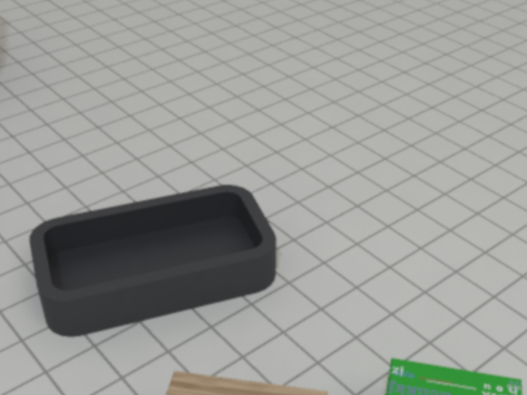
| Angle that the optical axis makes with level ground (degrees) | 37 |
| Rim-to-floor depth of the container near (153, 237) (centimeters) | 1.8 |
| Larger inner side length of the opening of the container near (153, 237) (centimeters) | 11.0 |
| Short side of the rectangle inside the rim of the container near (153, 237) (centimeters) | 5.3 |
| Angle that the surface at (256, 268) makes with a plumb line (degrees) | 0 |
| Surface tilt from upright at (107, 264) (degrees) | 90 |
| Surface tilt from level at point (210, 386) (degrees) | 0 |
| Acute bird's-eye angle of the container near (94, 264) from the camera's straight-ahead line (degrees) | 71 |
